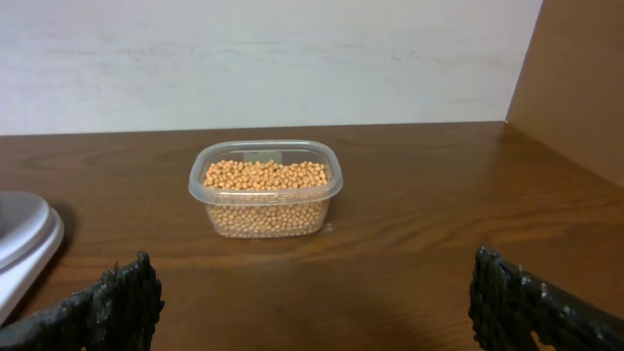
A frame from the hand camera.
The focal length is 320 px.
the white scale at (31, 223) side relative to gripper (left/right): Left.
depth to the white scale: 30.7 cm.
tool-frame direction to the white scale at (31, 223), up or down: Down.
